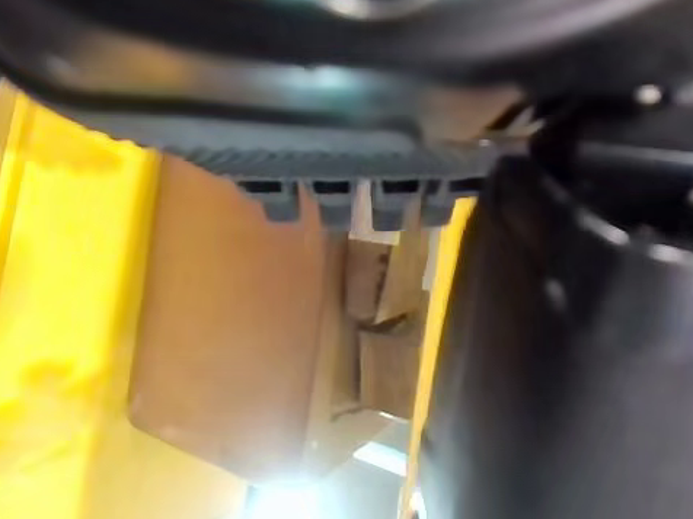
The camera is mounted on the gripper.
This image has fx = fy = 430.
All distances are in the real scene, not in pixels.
> Report the point-to-point distance between point [47, 387] and point [51, 468].
11.0 cm.
> Please report the distance between the lens and point [47, 387].
54.6 cm.
> please estimate depth for point [9, 500]
52.7 cm.
> Has point [332, 259] got more than 30 cm of space between it and the camera? Yes or no?
Yes.
> Depth estimate for point [51, 468], please.
56.6 cm.
> For the log: distance between point [9, 500] and point [331, 140]?
67.6 cm.
> Taking depth into account, what's the distance between point [632, 21] and point [121, 165]?
62.8 cm.
